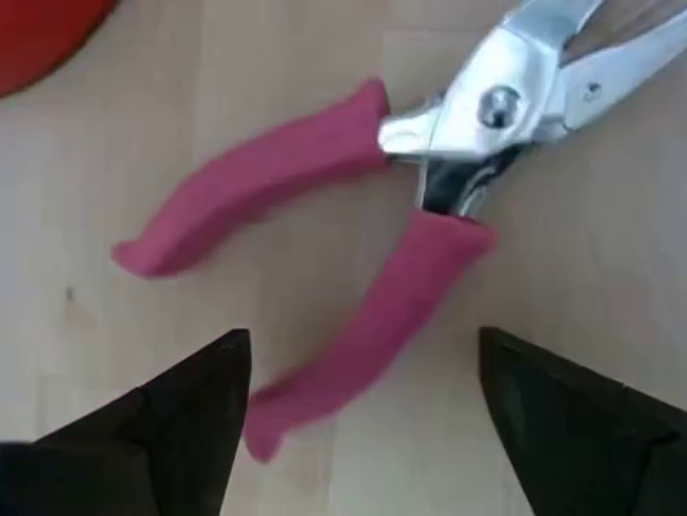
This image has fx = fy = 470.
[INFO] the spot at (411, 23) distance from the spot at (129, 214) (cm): 8.9
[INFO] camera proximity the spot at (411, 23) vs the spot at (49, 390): spot at (411, 23)
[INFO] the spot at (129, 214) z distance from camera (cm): 12.7
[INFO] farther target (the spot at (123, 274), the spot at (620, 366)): spot at (123, 274)
